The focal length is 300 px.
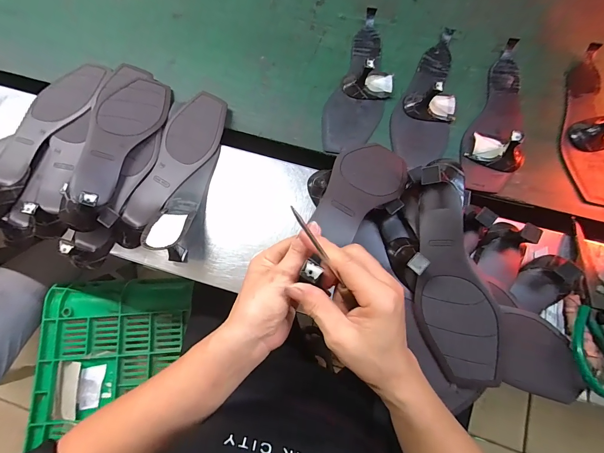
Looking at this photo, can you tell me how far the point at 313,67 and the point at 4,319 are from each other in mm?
762

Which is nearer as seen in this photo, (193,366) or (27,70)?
(193,366)

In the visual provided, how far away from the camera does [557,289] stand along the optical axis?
36.9cm

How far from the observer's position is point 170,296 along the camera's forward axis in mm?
629

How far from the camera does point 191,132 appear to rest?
45.6cm

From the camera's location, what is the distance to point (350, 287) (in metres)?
0.247

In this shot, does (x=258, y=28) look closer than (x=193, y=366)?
No

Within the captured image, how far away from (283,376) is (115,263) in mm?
823

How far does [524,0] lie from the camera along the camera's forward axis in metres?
0.539

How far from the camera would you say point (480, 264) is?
1.270ft

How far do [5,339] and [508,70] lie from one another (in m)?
1.033

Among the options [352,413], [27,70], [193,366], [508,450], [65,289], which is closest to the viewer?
[193,366]

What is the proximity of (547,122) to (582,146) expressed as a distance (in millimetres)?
60

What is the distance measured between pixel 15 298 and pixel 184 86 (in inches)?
22.08

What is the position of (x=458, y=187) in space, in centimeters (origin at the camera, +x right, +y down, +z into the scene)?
(18.3, -4.5, 35.4)

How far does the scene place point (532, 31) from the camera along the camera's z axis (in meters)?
0.526

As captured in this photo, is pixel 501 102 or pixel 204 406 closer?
pixel 204 406

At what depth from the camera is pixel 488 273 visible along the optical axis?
1.257 ft

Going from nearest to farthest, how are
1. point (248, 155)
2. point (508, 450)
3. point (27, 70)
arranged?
1. point (248, 155)
2. point (27, 70)
3. point (508, 450)

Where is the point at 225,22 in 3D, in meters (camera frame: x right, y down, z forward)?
(-0.135, -0.359, 0.535)

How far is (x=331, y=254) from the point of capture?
25.0cm

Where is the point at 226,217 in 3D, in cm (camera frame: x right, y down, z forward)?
(-11.0, -1.3, 44.1)

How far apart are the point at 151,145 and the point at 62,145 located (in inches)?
4.97
